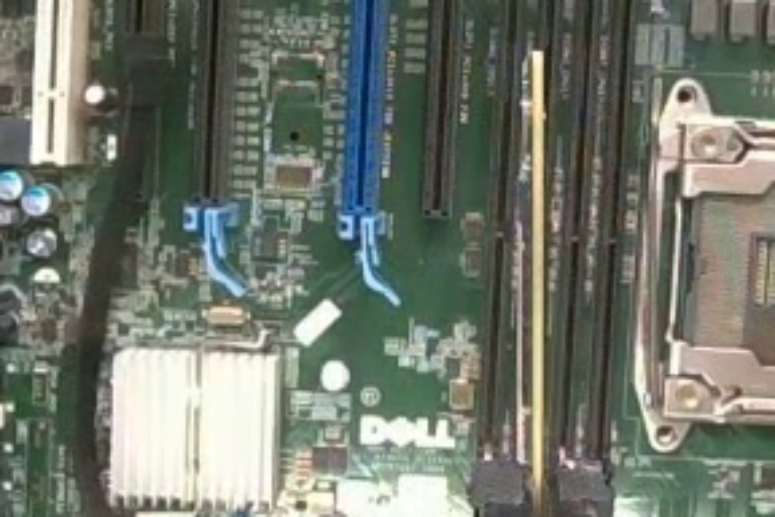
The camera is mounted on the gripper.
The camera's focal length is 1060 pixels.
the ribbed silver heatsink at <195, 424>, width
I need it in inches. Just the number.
1.8

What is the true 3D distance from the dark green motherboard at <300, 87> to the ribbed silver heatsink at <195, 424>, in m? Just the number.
0.096

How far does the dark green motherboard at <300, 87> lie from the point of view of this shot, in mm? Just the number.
291

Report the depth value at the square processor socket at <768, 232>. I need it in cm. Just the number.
29.2

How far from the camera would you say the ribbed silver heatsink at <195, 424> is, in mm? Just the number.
289

